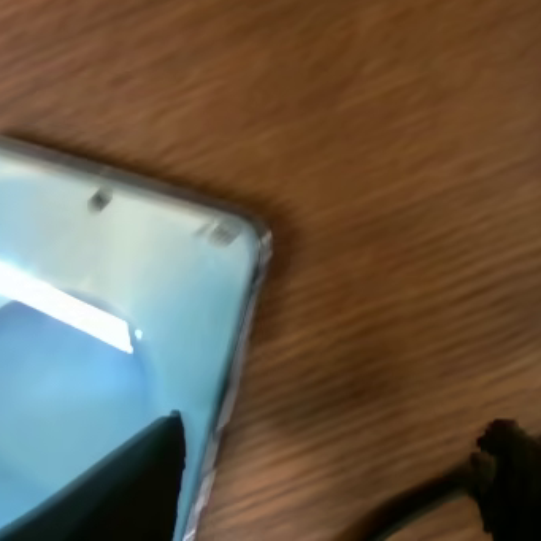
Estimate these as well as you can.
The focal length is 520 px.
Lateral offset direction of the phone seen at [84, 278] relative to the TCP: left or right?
left
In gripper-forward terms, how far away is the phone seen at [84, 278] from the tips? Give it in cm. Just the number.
2.3
